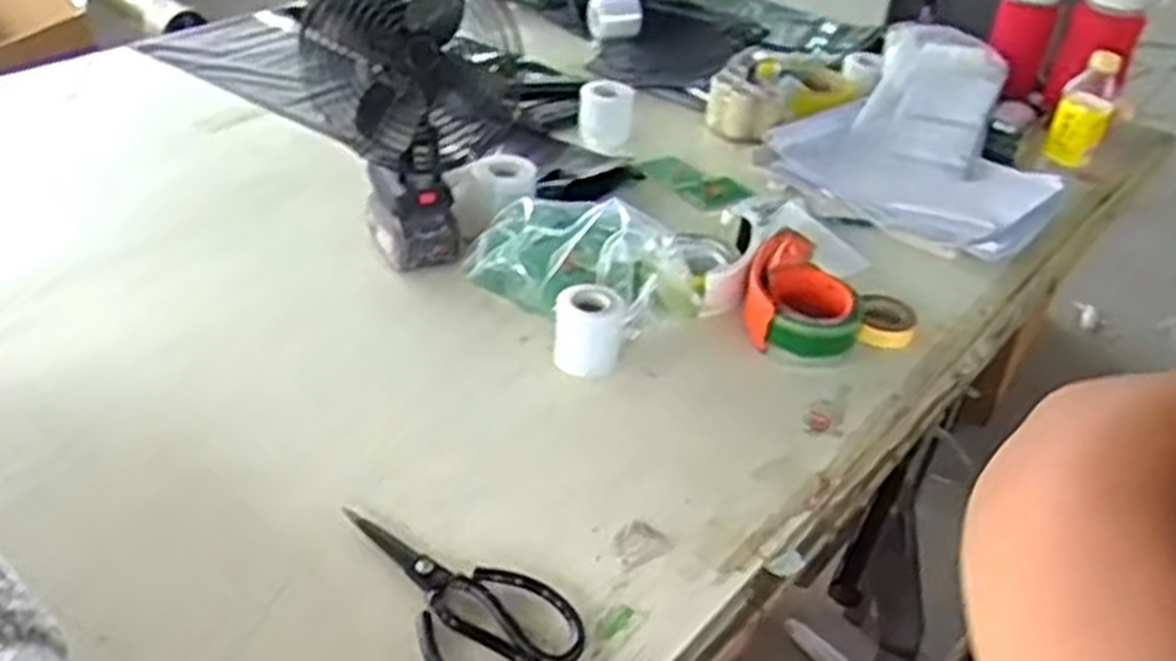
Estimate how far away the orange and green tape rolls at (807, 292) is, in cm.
104.1
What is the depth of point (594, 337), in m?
0.955
